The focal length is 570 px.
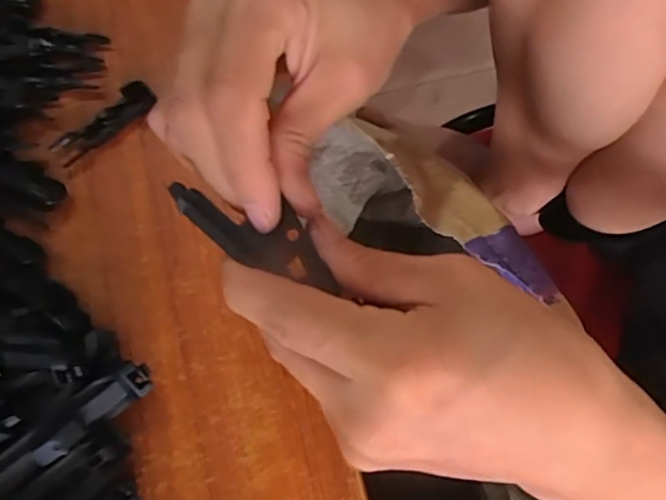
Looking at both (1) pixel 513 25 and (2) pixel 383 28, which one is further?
(1) pixel 513 25

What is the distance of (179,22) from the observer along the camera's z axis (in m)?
0.302

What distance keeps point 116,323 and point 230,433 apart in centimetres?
7.3

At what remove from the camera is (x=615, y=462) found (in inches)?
6.57

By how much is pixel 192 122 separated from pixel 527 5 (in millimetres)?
144

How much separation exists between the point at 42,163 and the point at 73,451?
143 millimetres

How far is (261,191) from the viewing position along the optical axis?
0.575ft

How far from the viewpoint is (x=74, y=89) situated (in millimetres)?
293

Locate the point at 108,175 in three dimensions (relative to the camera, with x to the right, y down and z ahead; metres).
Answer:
(-0.111, -0.037, 0.282)

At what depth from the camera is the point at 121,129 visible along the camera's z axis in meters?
0.285

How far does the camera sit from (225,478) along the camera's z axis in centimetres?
24.6

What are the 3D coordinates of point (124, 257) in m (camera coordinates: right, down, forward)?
(-0.100, 0.003, 0.273)

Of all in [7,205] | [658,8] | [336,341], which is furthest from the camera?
[7,205]

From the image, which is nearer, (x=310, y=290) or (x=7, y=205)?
(x=310, y=290)

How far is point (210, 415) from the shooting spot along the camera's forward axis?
0.828ft

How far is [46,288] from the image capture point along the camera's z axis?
0.849 ft

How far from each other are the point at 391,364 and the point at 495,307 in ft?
0.129

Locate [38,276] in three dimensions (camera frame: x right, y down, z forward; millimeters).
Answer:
(-134, 12, 260)

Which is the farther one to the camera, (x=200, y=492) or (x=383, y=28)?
(x=200, y=492)

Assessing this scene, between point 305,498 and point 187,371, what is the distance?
0.248 ft

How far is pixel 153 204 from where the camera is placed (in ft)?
0.919

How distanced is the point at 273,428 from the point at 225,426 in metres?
0.021

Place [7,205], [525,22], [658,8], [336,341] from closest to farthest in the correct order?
[336,341] < [658,8] < [525,22] < [7,205]
